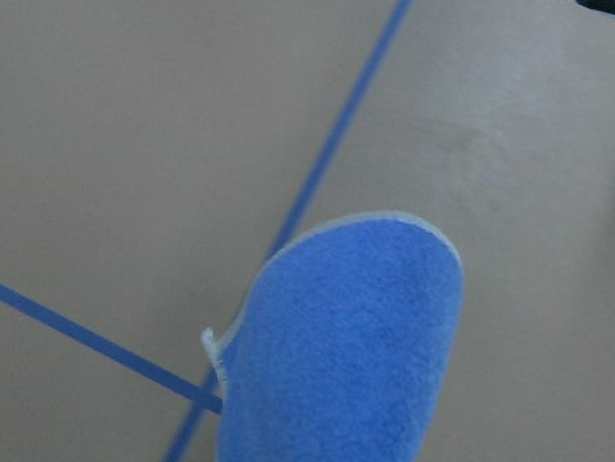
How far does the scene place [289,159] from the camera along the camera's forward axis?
0.461m

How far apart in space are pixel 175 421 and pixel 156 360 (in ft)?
0.140

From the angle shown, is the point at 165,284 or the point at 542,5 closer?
the point at 165,284

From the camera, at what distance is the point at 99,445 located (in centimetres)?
42.0

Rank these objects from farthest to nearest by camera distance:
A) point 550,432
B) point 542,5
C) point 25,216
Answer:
point 542,5, point 25,216, point 550,432

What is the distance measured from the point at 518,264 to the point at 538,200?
0.051m

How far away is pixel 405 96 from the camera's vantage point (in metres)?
0.470

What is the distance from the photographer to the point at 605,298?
43.6cm

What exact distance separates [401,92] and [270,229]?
0.147 meters

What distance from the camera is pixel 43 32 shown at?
0.486 meters

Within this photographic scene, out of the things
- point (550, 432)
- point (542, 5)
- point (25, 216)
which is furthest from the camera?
point (542, 5)

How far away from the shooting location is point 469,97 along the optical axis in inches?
18.48

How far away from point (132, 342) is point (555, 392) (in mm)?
294

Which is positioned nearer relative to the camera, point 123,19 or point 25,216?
point 25,216

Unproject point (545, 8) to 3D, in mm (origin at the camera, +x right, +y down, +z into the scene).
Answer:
(192, -180, 485)

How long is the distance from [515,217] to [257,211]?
0.190 meters

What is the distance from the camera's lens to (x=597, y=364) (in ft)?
1.400

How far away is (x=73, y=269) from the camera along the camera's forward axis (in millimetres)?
445

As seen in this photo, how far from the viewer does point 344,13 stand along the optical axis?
48.6 cm

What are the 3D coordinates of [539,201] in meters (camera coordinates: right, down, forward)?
(0.172, -0.022, 0.452)

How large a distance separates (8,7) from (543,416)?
50.7 cm

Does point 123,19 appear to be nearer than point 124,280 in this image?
No

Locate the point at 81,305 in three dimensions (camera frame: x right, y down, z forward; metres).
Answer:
(-0.158, 0.052, 0.440)
